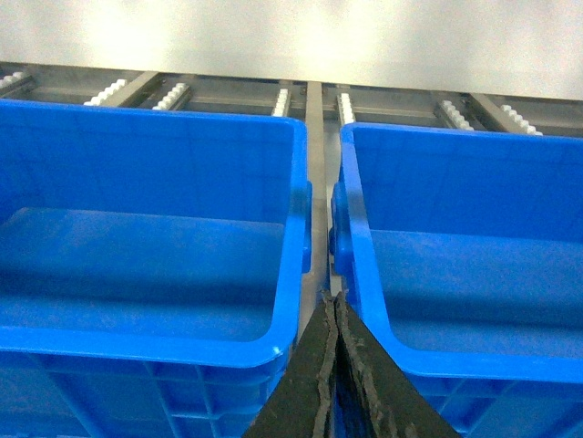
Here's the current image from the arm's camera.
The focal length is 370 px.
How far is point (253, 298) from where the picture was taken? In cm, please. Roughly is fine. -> 44 cm.
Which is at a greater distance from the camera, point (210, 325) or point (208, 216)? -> Point (208, 216).
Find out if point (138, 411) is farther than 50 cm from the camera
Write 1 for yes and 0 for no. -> 0
